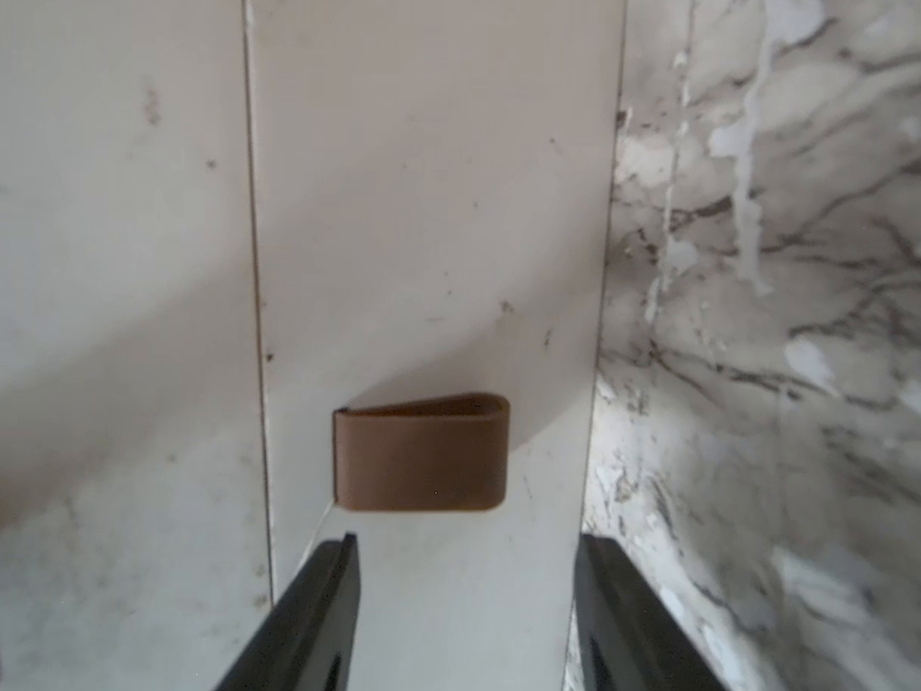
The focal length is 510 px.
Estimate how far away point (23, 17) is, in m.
0.072
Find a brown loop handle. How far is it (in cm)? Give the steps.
Location: (423, 454)
Opposite edges: (333, 454), (507, 451)
Apparent size = sqrt((507 - 333)**2 + (454 - 451)**2) = 174 px
True size ~ 3.6 cm
Distance from the camera = focal length * true size / apparent size = 510 * 3.6 / 174 = 10.6 cm
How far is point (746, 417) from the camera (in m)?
0.087
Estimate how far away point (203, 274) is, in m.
0.089
